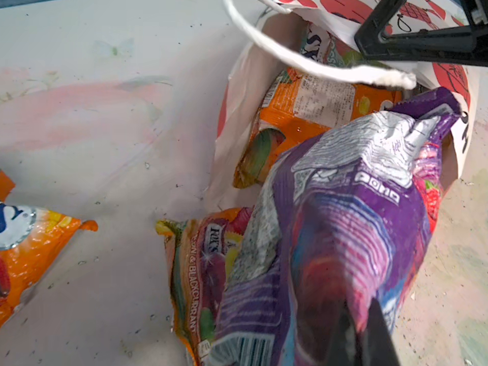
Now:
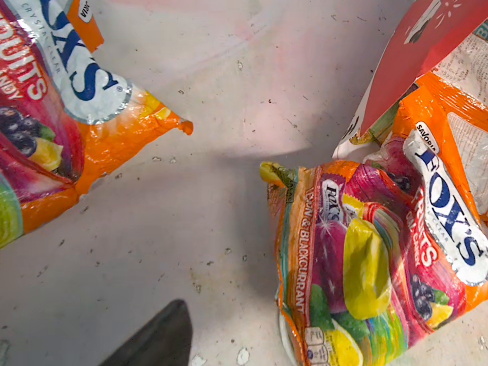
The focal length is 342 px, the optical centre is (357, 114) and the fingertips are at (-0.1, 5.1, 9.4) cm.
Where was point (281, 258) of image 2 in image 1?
[176, 294]
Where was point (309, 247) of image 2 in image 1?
[198, 279]
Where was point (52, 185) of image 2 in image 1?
out of view
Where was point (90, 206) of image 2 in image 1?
[29, 317]
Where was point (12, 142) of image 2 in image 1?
out of view
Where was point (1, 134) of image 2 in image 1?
out of view
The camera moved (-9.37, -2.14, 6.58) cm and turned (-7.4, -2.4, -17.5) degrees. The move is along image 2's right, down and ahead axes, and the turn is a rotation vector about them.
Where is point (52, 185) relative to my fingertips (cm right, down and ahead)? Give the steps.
Match in image 1: out of view, so can't triangulate
Depth ≈ 16.6 cm
Right of the camera ≈ -14.8 cm
Down from the camera ≈ 3.2 cm
Offset = (right, down, depth) - fingertips = (-14.8, 3.2, 16.6) - (-0.1, 5.1, 9.4) = (-14.7, -1.9, 7.2) cm
Would closing now pinch that exact spot? no
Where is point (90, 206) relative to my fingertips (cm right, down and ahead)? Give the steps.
Match in image 1: (29, 317)
Lens distortion: small
Without the rotation = (29, 317) rotated by (7.4, 2.4, 17.5) degrees = (34, 161)
Parallax in x = 34 - 90 = -56 px
Pixels from centre = 34 - 357 = -323 px
Depth = (focal length * move right - pixels from centre * move ahead) / parallax = (342 * (-9.37) - (-323) * 6.58) / (-56) = (-3204.54 - (-2125.34)) / (-56) = -1079.2 / (-56) = 19.3 cm
Right of the camera ≈ -15.1 cm
Down from the camera ≈ 4.7 cm
Offset = (right, down, depth) - fingertips = (-15.1, 4.7, 19.3) - (-0.1, 5.1, 9.4) = (-15.0, -0.4, 9.9) cm
Would closing now pinch that exact spot? no
